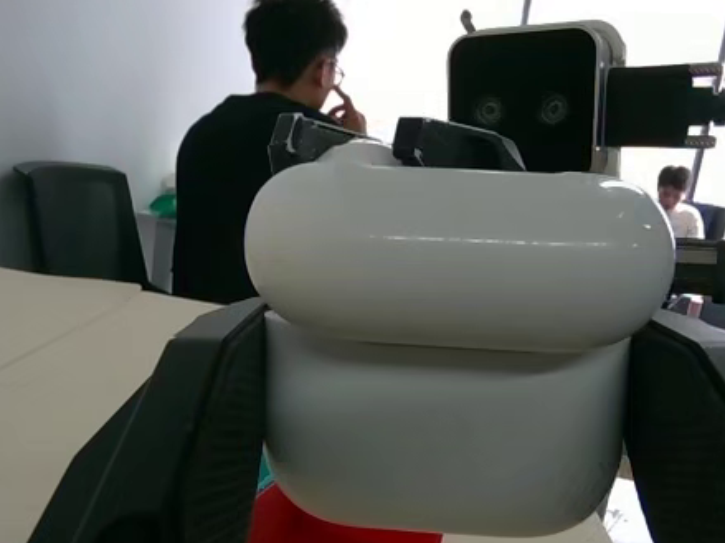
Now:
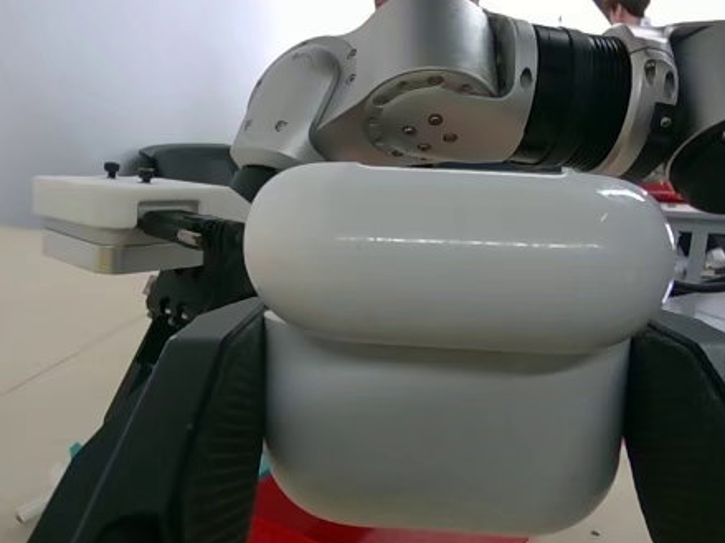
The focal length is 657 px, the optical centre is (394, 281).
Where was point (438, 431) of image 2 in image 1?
moved
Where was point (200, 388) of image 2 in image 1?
on the gripper
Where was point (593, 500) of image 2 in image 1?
on the gripper
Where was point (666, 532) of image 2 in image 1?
on the gripper
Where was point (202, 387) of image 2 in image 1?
on the gripper
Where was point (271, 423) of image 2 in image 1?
on the gripper
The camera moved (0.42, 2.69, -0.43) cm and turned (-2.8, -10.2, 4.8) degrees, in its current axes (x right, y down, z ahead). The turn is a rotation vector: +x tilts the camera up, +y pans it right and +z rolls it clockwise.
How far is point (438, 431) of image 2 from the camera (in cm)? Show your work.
Match in image 1: it moved, so can't triangulate
Estimated depth ≈ 8.6 cm
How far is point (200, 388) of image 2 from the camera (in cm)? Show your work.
Match in image 1: it moves with the camera, so can't triangulate
Estimated depth ≈ 7.1 cm
